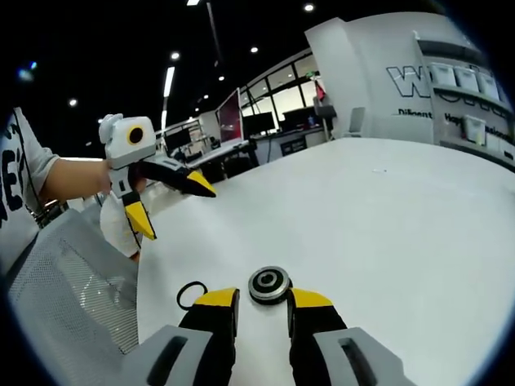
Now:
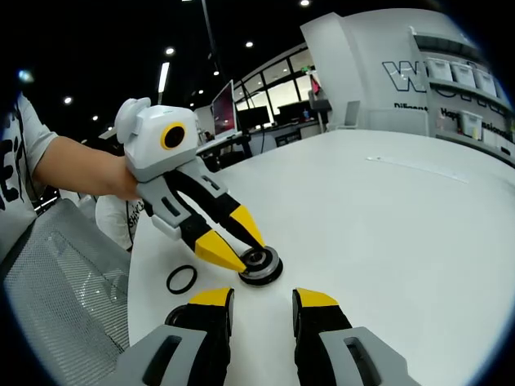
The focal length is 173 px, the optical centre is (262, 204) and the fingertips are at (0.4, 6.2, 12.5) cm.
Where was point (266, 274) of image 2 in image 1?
[277, 296]
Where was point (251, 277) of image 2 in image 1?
[262, 298]
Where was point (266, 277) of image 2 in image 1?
[276, 298]
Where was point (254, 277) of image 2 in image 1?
[265, 298]
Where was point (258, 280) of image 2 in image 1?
[269, 300]
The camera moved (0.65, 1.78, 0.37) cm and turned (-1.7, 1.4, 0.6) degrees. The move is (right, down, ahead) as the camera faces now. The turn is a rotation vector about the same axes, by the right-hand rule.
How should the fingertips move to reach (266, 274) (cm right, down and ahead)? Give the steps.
In image 1: (277, 296)
Lens distortion: too large to triangulate
Depth by eye ≈ 14.5 cm
Right of the camera ≈ 0.3 cm
Down from the camera ≈ 6.2 cm
Offset = (right, down, depth) − fingertips = (0.3, 6.2, 14.5) − (0.4, 6.2, 12.5) = (-0.1, 0.0, 2.0) cm
If I closed now, would that point be between the fingertips? no
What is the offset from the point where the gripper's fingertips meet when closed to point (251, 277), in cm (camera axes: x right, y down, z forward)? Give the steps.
In image 1: (262, 298)
Lens distortion: too large to triangulate
Depth by eye ≈ 14.5 cm
Right of the camera ≈ -1.0 cm
Down from the camera ≈ 6.6 cm
Offset = (right, down, depth) − fingertips = (-1.0, 6.6, 14.5) − (0.4, 6.2, 12.5) = (-1.4, 0.4, 2.0) cm
If I closed now, would that point be between the fingertips? no
